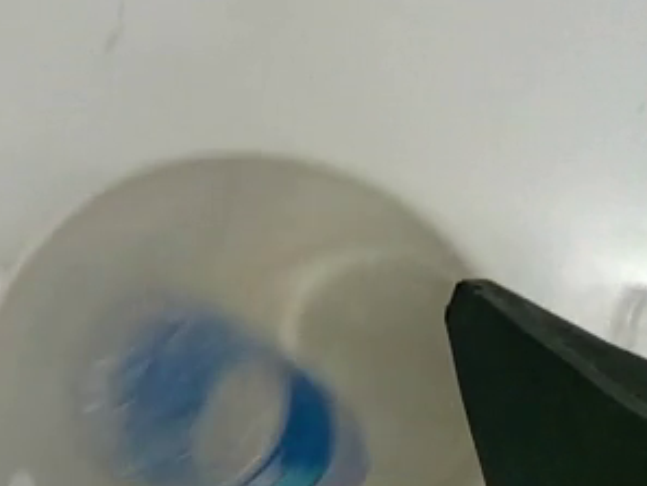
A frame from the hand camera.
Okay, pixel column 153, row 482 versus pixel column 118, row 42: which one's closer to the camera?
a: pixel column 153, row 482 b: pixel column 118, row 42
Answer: a
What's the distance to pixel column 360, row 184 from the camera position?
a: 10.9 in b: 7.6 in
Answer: a
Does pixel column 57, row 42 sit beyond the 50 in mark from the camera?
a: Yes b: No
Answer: b
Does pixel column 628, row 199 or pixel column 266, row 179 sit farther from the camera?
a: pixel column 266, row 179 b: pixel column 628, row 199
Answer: b
